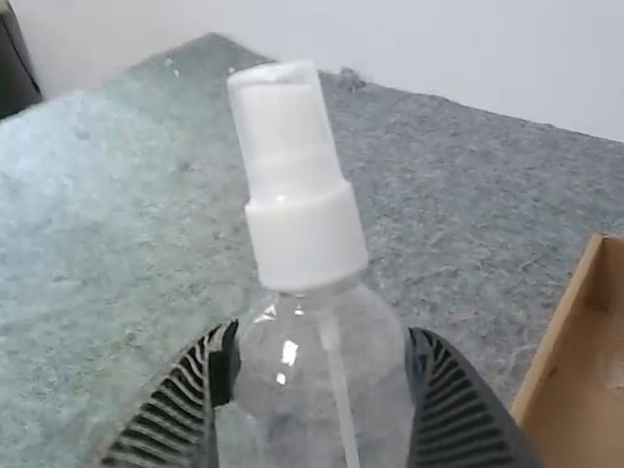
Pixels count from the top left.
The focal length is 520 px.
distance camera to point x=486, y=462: 3.3 in.
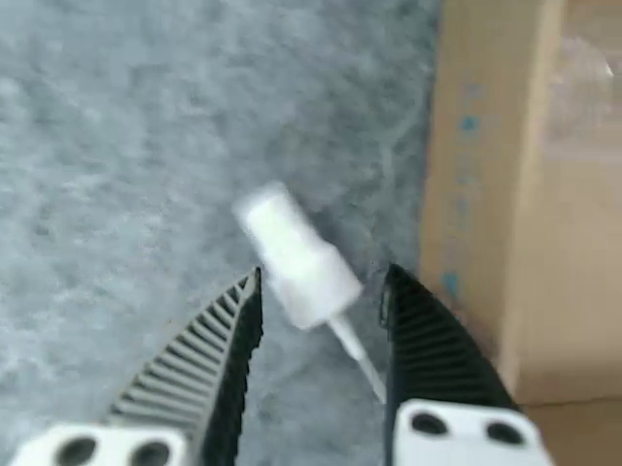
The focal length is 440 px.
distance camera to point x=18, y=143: 5.0 in.
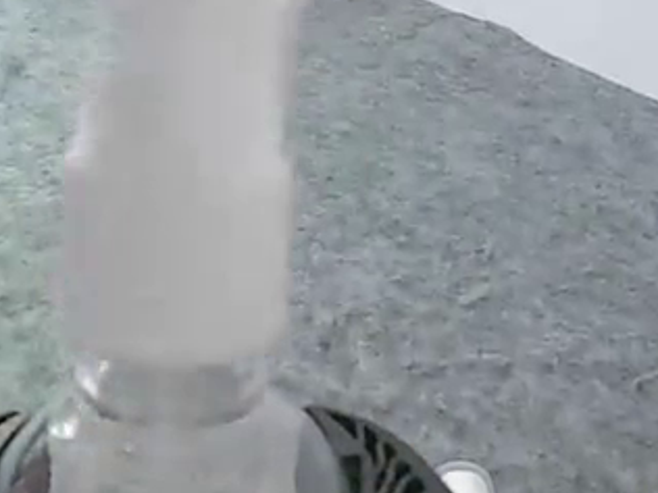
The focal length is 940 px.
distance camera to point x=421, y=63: 17.7 in.
